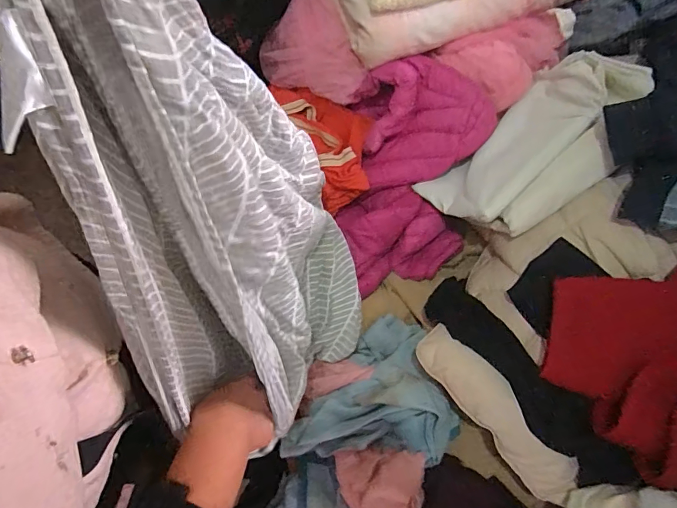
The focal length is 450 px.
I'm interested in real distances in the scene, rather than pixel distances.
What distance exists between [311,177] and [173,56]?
0.367 metres

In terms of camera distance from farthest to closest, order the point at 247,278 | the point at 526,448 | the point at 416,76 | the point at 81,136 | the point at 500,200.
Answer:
the point at 416,76 → the point at 500,200 → the point at 526,448 → the point at 247,278 → the point at 81,136

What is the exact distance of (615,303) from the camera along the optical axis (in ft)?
1.741

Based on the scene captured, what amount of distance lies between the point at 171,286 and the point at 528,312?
0.449 metres

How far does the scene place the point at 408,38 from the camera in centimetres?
69.2

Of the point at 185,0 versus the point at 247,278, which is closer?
the point at 185,0

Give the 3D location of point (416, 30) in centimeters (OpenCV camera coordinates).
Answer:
(11.9, -34.1, 68.6)

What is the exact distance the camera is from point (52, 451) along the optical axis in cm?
23.9

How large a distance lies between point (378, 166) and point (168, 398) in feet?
1.647

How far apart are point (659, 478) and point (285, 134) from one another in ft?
1.717

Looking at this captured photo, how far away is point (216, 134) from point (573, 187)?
1.692ft

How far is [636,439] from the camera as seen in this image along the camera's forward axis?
46.9 cm

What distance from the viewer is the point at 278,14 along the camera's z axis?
0.751 meters

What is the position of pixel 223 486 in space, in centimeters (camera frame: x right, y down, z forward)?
(-9.7, 19.5, 37.7)

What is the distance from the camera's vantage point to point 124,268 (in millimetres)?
280

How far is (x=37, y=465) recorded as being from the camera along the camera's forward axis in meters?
0.228

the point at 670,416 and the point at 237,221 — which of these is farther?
the point at 670,416

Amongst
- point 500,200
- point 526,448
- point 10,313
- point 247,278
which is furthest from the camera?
point 500,200

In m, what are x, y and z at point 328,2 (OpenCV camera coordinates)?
(-0.016, -0.404, 0.722)

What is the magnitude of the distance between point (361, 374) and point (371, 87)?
18.08 inches

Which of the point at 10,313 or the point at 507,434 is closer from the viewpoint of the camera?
the point at 10,313

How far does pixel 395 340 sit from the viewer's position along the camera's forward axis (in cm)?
73.0

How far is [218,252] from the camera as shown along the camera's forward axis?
325mm
